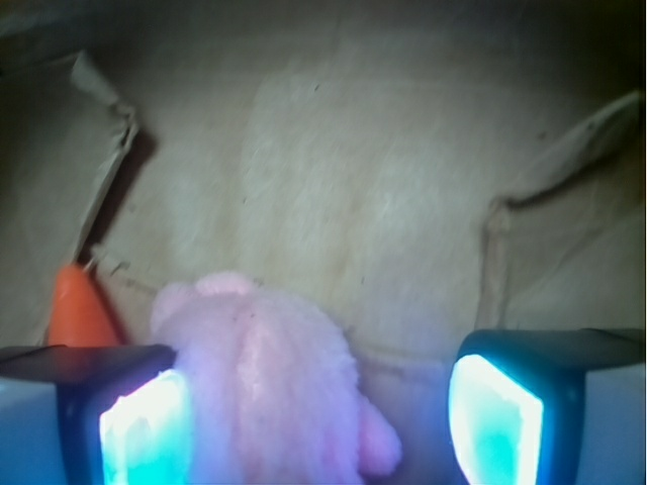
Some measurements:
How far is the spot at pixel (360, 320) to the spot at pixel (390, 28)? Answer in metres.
0.075 metres
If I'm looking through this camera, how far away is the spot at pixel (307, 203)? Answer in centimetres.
8.4 centimetres
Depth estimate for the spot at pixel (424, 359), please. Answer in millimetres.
71 millimetres
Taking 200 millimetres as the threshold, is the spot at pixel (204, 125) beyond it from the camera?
no
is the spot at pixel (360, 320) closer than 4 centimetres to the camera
no
